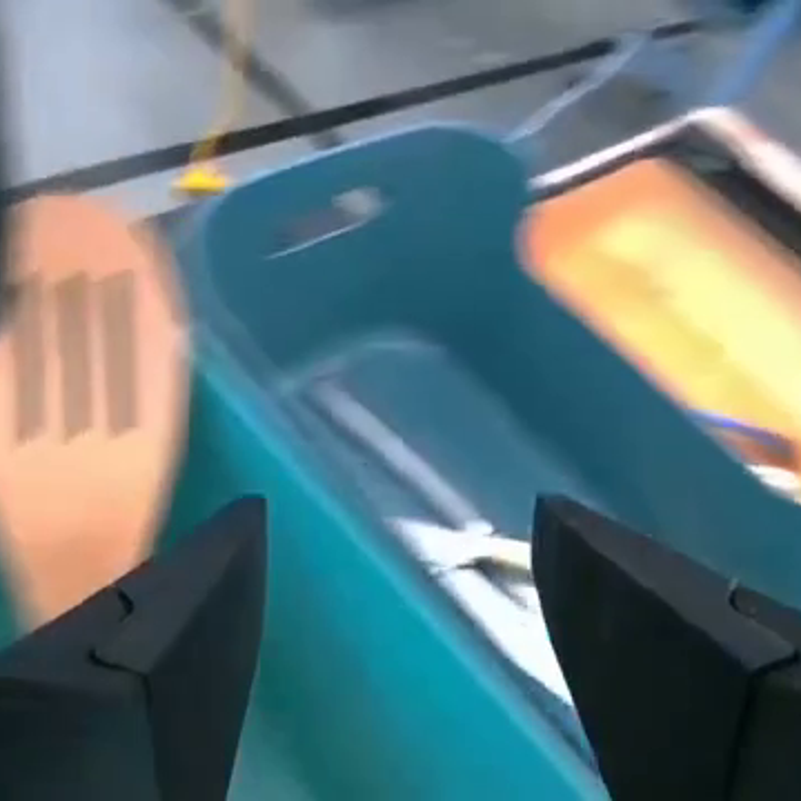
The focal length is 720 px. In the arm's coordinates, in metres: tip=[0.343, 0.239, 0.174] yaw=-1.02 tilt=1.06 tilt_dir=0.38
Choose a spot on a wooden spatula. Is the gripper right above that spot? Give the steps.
Wooden spatula: at (67, 408)
Spot straight below the gripper: (222, 789)
Offset right in the image ≈ -0.063 m
Offset up in the image ≈ 0.065 m
Image right, in the arm's axes = (cos(yaw), sin(yaw)) = (cos(-1.02), sin(-1.02)) = (0.523, -0.852)
Image up, in the arm's axes = (-sin(yaw), cos(yaw)) = (0.852, 0.523)
Move = offset right × image right + offset up × image up = -0.063 × (0.523, -0.852) + 0.065 × (0.852, 0.523) = (0.022, 0.088) m
Goal = tip + move = (0.343, 0.239) + (0.022, 0.088) = (0.365, 0.327) m
Distance to move = √(0.022² + 0.088²) = 0.091 m
Lined up (within 0.02 m)? 0.091 ≥ 0.02, so no
